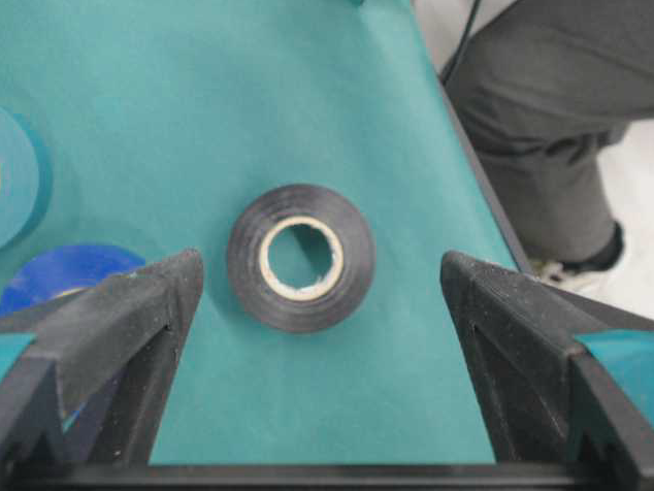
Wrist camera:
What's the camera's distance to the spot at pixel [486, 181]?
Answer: 336 millimetres
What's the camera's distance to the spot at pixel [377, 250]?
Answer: 311 millimetres
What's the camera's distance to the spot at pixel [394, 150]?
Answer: 310 millimetres
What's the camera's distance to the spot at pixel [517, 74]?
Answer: 657 millimetres
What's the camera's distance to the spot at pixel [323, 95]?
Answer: 306 millimetres
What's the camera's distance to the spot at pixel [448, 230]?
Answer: 314 millimetres
